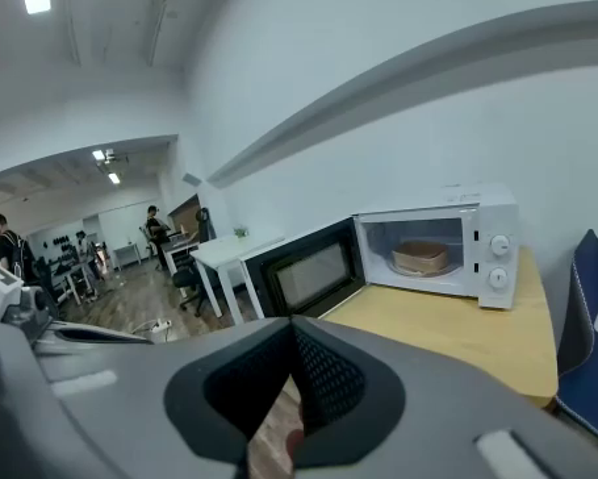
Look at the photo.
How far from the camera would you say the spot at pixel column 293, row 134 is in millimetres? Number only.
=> 1147
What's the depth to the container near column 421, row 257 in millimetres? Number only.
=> 528
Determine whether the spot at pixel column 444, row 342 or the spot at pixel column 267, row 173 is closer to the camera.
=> spot at pixel column 444, row 342
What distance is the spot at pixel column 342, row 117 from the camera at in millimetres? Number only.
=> 880
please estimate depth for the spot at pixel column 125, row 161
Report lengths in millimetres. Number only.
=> 3867
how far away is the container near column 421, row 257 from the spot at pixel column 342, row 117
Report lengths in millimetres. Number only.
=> 761
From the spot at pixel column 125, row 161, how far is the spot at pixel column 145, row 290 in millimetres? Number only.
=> 3427
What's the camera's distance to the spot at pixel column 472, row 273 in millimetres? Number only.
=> 390
